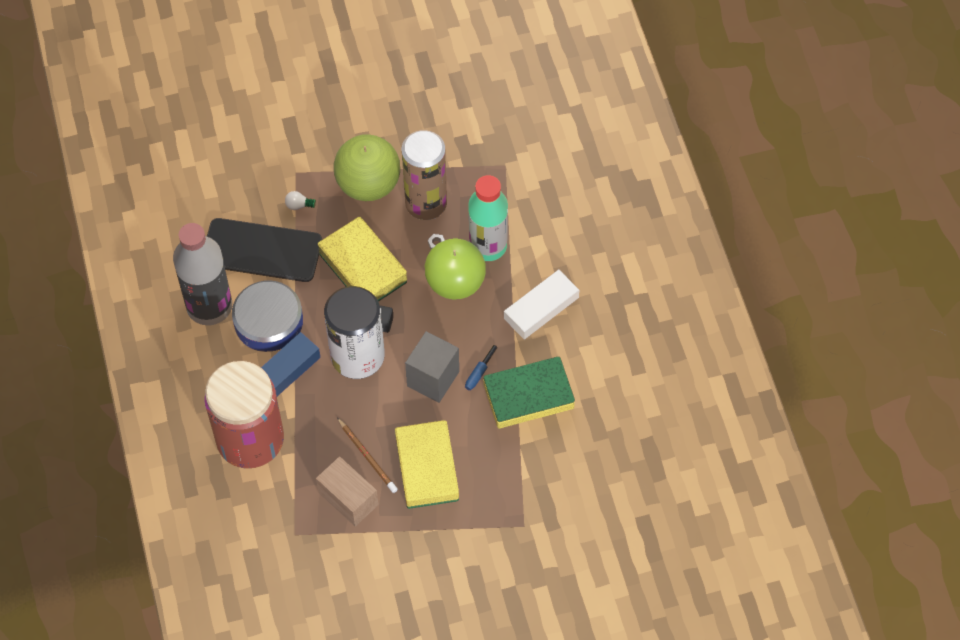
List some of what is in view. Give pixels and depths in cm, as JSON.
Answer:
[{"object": "sponge", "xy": [427, 464], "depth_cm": 244.3}]

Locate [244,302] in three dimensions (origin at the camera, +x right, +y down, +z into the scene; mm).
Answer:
(-287, -21, 2534)

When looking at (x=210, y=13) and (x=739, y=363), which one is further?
(x=210, y=13)

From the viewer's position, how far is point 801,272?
3.553 m

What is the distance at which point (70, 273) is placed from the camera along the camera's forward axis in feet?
11.670

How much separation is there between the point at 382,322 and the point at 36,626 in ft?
3.438

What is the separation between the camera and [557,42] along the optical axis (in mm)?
2755

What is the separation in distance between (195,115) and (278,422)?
49.3cm

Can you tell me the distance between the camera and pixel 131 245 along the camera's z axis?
2613mm

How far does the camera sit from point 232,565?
95.02 inches

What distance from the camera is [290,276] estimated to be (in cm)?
258.2

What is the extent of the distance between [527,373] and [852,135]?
138.3cm

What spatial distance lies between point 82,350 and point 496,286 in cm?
114.0

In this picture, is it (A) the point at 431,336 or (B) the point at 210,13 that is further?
(B) the point at 210,13

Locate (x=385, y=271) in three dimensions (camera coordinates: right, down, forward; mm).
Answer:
(-116, -60, 2561)

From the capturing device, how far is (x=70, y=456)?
3398mm

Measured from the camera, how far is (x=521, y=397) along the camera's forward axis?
2.485 m

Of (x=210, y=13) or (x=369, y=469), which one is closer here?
(x=369, y=469)
